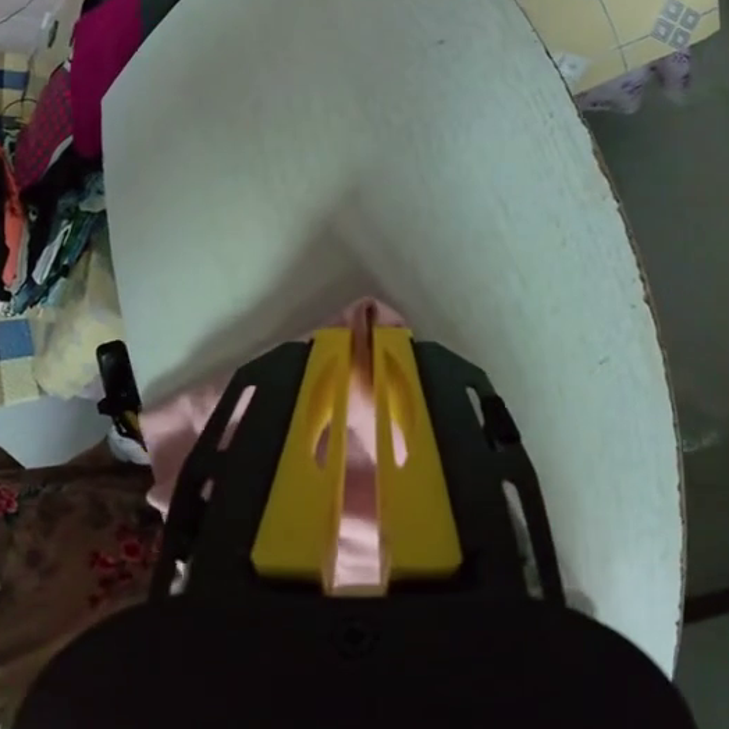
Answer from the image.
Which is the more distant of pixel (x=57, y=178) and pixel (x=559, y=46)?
Pixel (x=57, y=178).
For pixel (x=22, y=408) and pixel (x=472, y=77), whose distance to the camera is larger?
Pixel (x=22, y=408).
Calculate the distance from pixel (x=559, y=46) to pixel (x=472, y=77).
14.5 inches.
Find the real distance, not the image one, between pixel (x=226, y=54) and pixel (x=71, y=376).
45.5 inches.
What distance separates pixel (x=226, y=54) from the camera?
8.8 inches.
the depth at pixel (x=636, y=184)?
27.6 inches.
